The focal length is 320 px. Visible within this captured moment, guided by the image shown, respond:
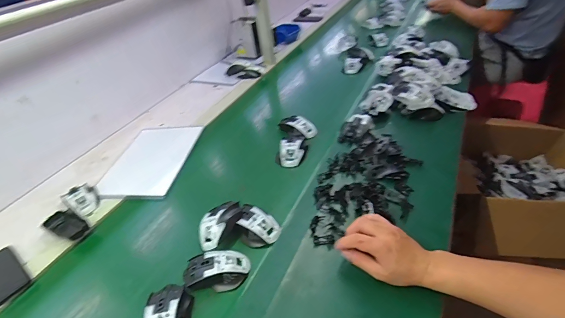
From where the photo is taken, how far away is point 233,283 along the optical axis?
1.860 feet

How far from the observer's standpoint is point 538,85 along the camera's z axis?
1.32m

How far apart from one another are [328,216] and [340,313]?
19.7 cm

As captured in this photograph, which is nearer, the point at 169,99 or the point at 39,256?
the point at 39,256

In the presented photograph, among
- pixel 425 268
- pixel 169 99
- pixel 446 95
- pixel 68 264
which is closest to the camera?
pixel 425 268

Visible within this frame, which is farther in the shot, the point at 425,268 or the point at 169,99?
the point at 169,99

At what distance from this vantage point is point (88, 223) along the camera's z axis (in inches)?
27.53

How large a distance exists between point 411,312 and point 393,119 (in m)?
0.54

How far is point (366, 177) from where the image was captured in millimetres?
734

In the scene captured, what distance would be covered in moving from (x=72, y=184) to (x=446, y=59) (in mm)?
1209

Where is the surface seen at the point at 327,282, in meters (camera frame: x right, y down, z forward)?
(0.078, 0.214, 0.558)

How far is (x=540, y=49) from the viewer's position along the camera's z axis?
1.19m

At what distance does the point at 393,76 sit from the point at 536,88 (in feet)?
2.53

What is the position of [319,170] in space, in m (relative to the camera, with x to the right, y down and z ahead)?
(0.087, 0.027, 0.766)

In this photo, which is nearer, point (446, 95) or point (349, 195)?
point (349, 195)

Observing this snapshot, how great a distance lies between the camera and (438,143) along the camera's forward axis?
2.539ft

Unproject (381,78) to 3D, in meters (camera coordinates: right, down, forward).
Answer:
(0.326, -0.266, 1.067)

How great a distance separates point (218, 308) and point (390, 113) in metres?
0.69

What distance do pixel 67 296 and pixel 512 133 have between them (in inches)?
56.24

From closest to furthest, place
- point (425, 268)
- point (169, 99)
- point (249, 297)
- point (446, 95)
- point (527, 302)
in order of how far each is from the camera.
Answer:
1. point (527, 302)
2. point (425, 268)
3. point (249, 297)
4. point (446, 95)
5. point (169, 99)

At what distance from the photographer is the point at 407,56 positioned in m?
1.03

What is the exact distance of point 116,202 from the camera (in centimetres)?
76.0

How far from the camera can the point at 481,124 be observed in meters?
1.17
